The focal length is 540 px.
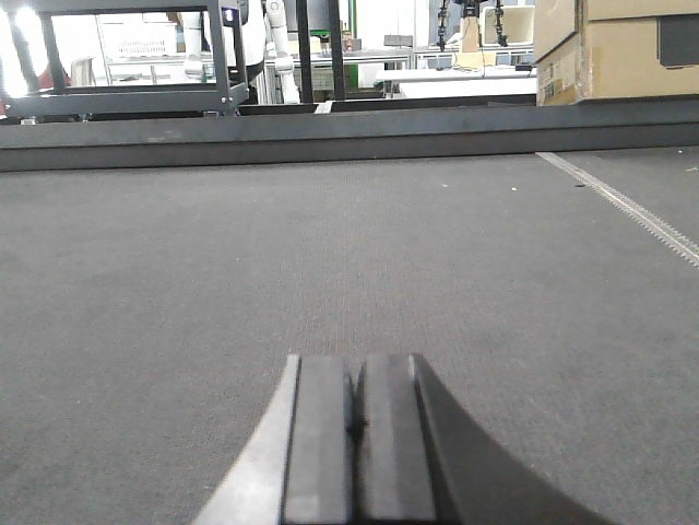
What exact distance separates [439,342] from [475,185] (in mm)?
405

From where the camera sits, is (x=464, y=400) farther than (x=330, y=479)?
Yes

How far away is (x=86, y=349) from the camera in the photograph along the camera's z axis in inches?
15.96

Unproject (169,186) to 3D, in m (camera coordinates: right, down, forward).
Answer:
(-0.272, -0.085, 0.816)

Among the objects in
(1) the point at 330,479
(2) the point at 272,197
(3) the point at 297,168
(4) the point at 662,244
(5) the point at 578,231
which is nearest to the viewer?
(1) the point at 330,479

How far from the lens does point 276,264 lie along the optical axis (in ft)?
1.76

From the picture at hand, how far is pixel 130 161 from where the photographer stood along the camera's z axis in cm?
92.1

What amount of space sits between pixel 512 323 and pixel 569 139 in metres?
0.58

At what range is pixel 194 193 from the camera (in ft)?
2.56

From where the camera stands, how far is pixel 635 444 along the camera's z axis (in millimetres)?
295

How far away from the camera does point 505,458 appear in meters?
0.08

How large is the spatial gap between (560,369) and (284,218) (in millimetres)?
391

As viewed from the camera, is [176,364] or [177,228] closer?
[176,364]

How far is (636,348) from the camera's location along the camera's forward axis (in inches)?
14.90

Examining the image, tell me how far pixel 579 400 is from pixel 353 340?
15.6 centimetres

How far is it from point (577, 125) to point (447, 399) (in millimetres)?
885

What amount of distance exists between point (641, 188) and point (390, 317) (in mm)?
457

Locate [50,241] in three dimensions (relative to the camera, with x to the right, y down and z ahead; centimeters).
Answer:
(-34.4, -0.2, 62.3)

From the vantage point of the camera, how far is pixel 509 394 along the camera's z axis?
337 mm

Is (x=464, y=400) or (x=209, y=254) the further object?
(x=209, y=254)

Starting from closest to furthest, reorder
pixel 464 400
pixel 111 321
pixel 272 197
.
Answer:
pixel 464 400
pixel 111 321
pixel 272 197

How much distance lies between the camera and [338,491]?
7.6 cm

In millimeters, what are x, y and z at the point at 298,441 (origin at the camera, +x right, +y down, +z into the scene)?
(-8, 32, 87)
